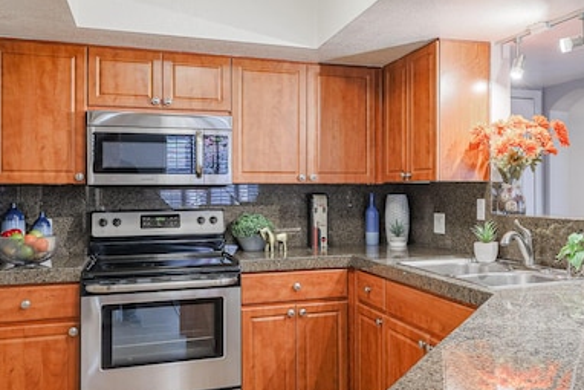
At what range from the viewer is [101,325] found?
2738mm

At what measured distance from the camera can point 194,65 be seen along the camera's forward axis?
3.21 m

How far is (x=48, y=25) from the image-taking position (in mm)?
2828

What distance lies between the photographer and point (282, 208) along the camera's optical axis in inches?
142

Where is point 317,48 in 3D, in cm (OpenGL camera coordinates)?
(14, 78, -308)

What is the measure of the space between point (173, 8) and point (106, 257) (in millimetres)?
1330

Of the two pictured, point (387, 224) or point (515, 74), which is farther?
point (387, 224)

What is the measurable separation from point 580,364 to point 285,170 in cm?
238

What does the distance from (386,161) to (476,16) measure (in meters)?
1.15

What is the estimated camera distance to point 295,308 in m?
2.99

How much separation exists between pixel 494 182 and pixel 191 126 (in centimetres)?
161

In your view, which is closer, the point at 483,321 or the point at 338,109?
the point at 483,321

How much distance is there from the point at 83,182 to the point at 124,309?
29.3 inches

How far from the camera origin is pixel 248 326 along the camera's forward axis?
9.61 ft

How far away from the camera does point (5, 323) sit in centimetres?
269

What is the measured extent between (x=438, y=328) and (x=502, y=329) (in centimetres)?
86

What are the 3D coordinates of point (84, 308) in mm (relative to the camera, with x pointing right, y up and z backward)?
(-937, -520, -2726)

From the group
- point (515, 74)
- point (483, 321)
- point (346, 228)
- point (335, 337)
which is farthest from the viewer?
point (346, 228)

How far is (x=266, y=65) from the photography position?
3.31 metres

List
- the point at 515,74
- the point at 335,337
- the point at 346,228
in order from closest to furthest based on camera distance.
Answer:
the point at 515,74 < the point at 335,337 < the point at 346,228

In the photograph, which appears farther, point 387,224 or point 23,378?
point 387,224

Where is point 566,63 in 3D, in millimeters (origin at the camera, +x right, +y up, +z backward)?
(1416, 680, -2845)

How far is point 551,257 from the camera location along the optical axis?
2.49 metres
